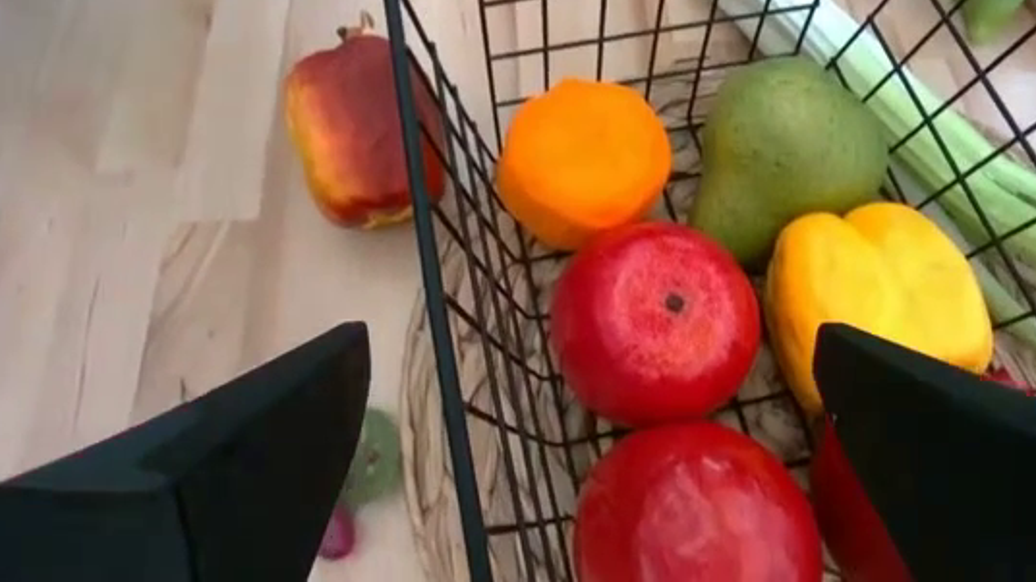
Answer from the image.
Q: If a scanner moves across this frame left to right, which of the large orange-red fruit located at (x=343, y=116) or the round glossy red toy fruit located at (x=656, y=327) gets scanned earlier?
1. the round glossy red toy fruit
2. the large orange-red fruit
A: 2. the large orange-red fruit
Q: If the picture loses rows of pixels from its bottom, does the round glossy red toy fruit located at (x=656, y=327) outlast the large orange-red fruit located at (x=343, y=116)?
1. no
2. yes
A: 1. no
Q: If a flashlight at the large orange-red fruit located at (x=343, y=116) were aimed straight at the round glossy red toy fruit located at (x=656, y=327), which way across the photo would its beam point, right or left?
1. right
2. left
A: 1. right
